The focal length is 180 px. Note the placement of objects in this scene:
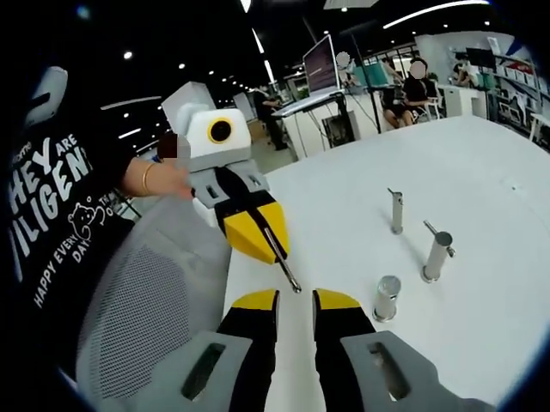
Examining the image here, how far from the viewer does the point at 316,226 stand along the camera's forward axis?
0.30m

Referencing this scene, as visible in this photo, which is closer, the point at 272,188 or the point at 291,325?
the point at 291,325

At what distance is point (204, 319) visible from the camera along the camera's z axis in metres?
0.24

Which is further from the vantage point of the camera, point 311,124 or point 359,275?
point 311,124

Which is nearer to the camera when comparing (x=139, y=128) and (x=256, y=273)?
(x=256, y=273)

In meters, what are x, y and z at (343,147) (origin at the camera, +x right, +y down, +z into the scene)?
(0.184, -0.201, 0.544)

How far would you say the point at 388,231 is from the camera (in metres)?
0.23

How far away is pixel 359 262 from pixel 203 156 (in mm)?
221

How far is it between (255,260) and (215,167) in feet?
0.54

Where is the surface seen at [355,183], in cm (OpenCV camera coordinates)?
(14.3, -5.4, 35.7)

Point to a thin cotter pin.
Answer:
(284, 262)

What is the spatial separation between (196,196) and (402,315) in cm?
23.4

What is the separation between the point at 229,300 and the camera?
0.23 metres

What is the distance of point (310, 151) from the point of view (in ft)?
6.67

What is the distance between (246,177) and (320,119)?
1956 mm

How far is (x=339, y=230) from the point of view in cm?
27.1

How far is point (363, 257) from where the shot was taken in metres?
0.21

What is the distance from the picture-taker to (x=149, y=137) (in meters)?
3.85
